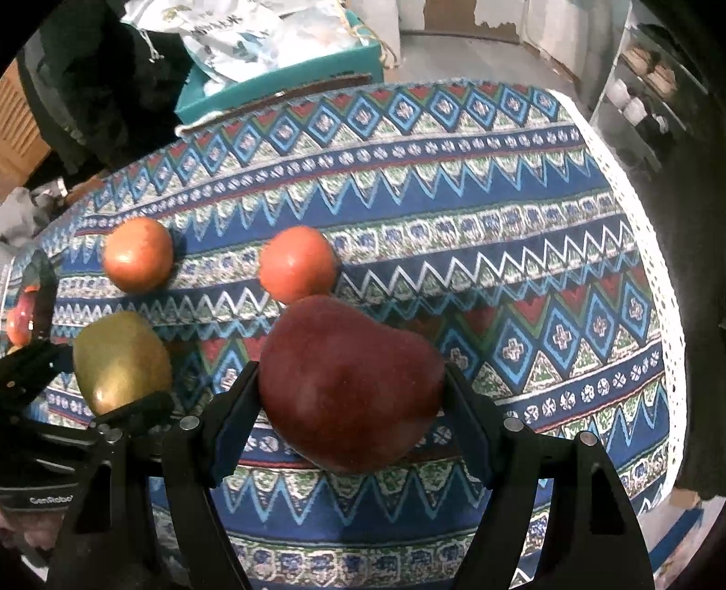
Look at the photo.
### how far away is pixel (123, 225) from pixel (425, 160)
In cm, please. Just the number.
24.5

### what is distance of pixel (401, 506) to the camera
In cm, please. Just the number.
12.3

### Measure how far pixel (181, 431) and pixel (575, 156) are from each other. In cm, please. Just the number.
30.4

